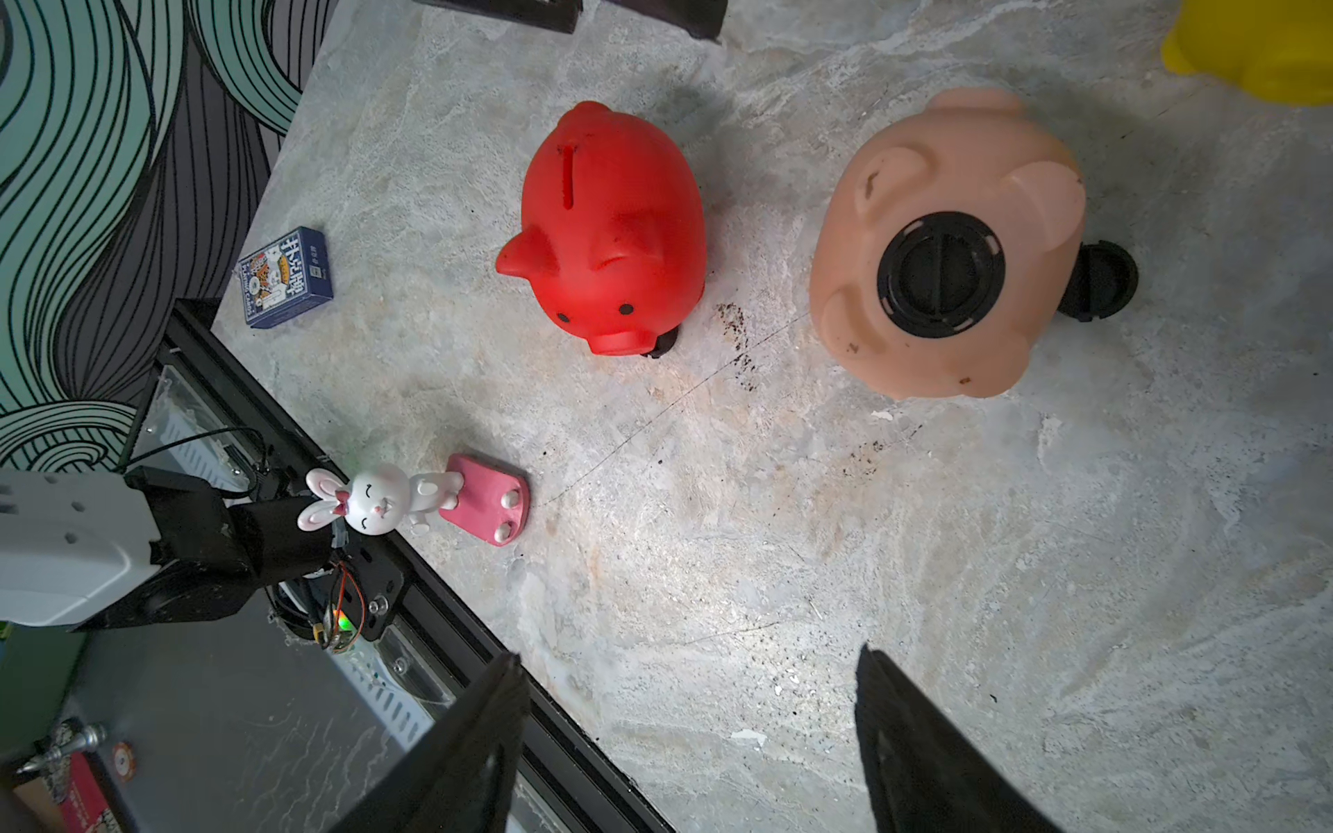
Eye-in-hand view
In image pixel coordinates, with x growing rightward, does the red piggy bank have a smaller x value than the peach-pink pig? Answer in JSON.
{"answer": "yes"}
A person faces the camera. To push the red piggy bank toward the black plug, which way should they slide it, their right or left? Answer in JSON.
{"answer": "left"}
